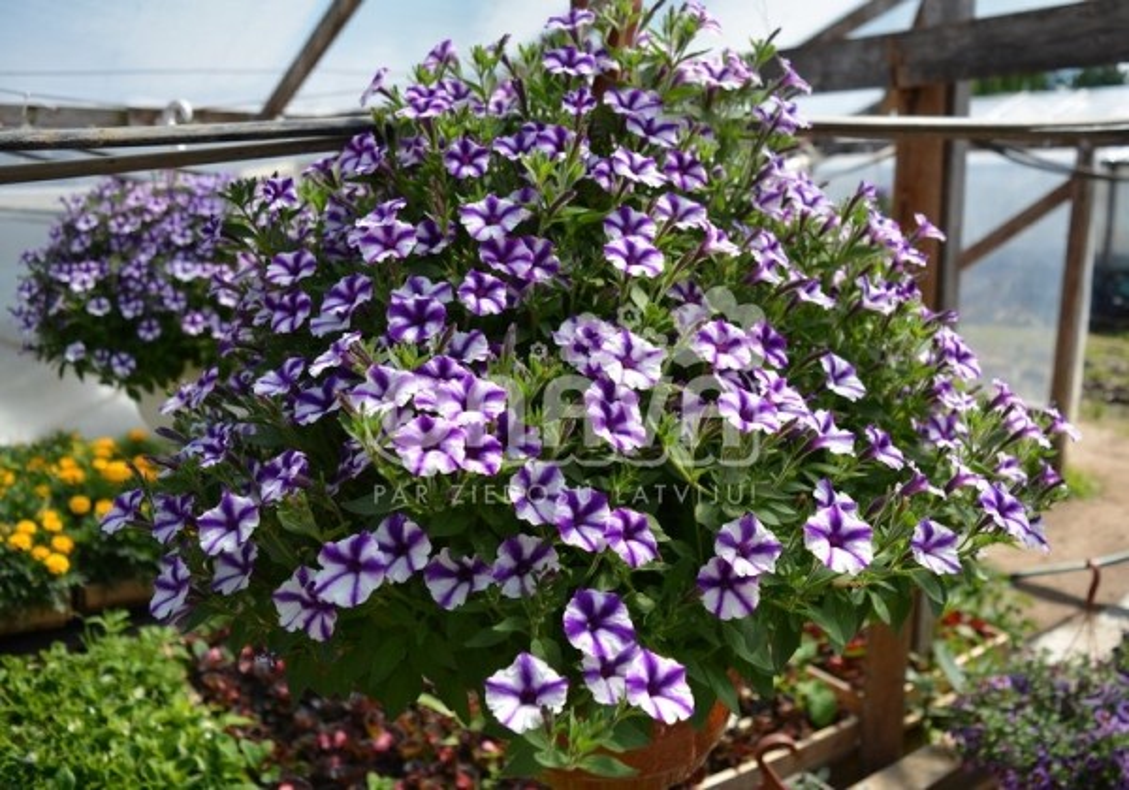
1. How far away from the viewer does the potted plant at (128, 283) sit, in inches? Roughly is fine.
In this image, the depth of the potted plant at (128, 283) is roughly 134 inches.
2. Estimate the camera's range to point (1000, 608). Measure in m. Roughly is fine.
Seen from the camera, point (1000, 608) lies at a depth of 3.52 metres.
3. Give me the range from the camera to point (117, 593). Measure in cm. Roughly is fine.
From the viewpoint of this photo, point (117, 593) is 333 centimetres away.
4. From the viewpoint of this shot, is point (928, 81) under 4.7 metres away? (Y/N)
Y
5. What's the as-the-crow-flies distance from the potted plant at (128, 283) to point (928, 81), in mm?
The segment joining the potted plant at (128, 283) and point (928, 81) has a length of 1635 millimetres.
